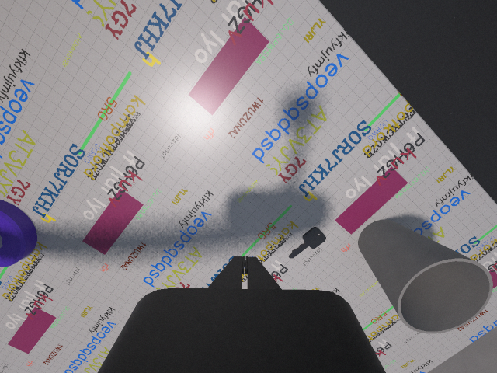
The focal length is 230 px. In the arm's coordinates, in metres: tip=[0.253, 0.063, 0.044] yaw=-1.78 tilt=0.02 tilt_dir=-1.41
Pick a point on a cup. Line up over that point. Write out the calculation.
Cup: pixel (434, 289)
Spot straight below the gripper: (244, 203)
Gap right in the picture ≈ 0.219 m
Gap up in the picture ≈ -0.075 m
Picture right, in the arm's axes = (cos(yaw), sin(yaw)) = (cos(-1.78), sin(-1.78)) = (-0.208, -0.978)
Picture up, in the arm's axes = (-sin(yaw), cos(yaw)) = (0.978, -0.208)
Move = gap right · picture right + gap up · picture up = 0.219 · (-0.208, -0.978) + (-0.075) · (0.978, -0.208) = (-0.119, -0.199) m
Target = tip + move = (0.253, 0.063) + (-0.119, -0.199) = (0.134, -0.136) m
Length of the move = √((-0.119)² + (-0.199)²) = 0.232 m
Already lined up (within 0.02 m)? 0.232 ≥ 0.02, so no
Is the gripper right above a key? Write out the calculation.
Key: pixel (310, 241)
Spot straight below the gripper: (244, 203)
Gap right in the picture ≈ 0.091 m
Gap up in the picture ≈ -0.052 m
Picture right, in the arm's axes = (cos(yaw), sin(yaw)) = (cos(-1.78), sin(-1.78)) = (-0.208, -0.978)
Picture up, in the arm's axes = (-sin(yaw), cos(yaw)) = (0.978, -0.208)
Move = gap right · picture right + gap up · picture up = 0.091 · (-0.208, -0.978) + (-0.052) · (0.978, -0.208) = (-0.070, -0.078) m
Target = tip + move = (0.253, 0.063) + (-0.070, -0.078) = (0.183, -0.015) m
Length of the move = √((-0.070)² + (-0.078)²) = 0.105 m
Lined up (within 0.02 m)? 0.105 ≥ 0.02, so no
